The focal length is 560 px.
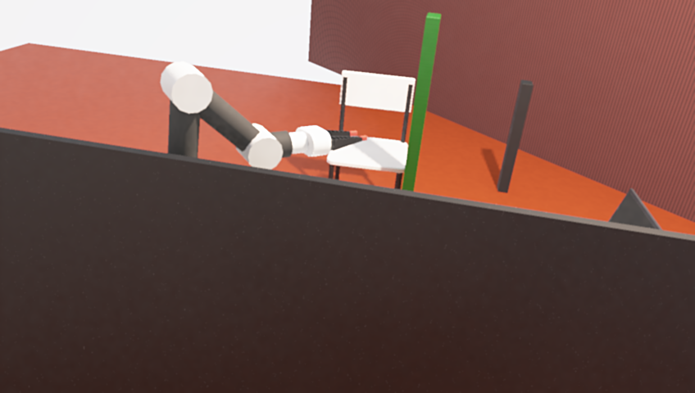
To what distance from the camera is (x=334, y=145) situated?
4.249 feet

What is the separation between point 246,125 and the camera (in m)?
1.19

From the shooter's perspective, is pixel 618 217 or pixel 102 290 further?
pixel 618 217

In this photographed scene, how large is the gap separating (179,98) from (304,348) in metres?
0.55

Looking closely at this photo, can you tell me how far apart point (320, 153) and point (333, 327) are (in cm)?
40.2

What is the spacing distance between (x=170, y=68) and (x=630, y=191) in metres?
1.18

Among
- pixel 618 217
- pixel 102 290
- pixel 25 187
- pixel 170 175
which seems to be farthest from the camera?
pixel 618 217

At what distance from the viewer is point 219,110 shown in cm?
113.8

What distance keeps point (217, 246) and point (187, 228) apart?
0.07 m

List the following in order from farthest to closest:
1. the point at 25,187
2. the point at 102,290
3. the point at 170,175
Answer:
1. the point at 102,290
2. the point at 25,187
3. the point at 170,175

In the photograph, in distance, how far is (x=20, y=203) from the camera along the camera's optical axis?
1.11 m

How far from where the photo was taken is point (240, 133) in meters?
1.18

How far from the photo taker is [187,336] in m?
1.18

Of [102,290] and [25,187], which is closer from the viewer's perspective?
[25,187]

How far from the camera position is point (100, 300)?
118.3 centimetres

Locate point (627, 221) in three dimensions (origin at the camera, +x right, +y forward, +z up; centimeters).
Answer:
(71.8, 144.9, -6.4)

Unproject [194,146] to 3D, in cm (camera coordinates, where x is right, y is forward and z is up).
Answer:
(-31.2, 115.2, 10.1)

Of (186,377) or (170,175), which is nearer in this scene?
(170,175)

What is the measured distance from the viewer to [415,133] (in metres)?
2.78

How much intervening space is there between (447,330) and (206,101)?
0.64 metres

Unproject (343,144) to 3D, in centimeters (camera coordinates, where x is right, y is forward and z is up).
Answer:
(-0.9, 131.5, 12.1)

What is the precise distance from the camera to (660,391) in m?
1.03

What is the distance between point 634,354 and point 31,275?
1.20 metres
